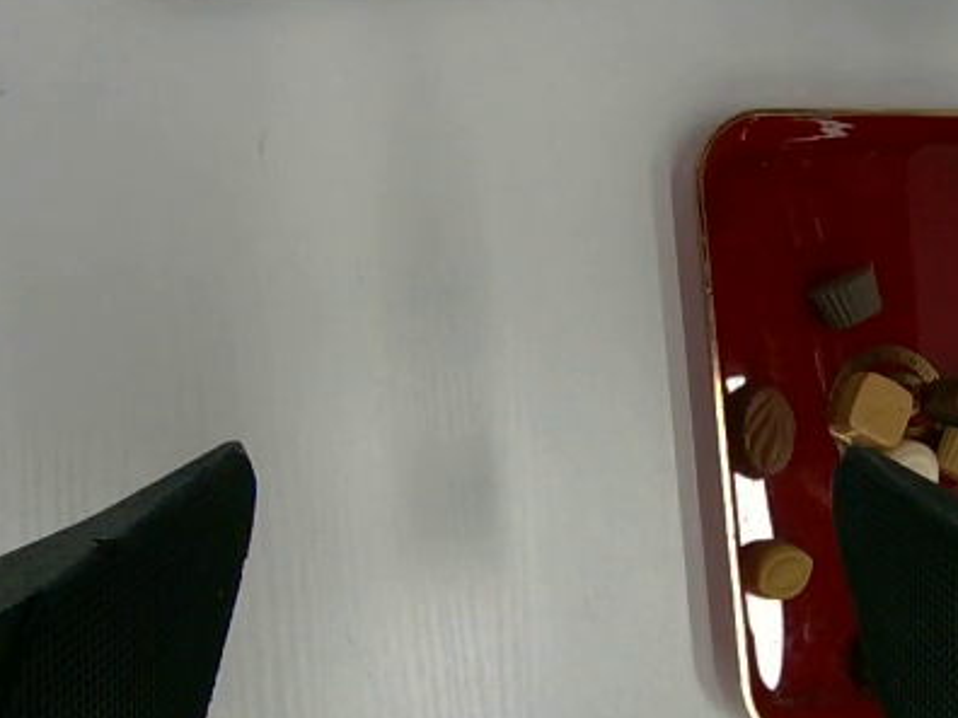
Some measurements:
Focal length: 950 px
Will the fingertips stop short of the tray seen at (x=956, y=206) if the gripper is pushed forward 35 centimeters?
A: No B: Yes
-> A: No
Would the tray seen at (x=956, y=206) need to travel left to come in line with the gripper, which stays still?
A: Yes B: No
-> A: Yes
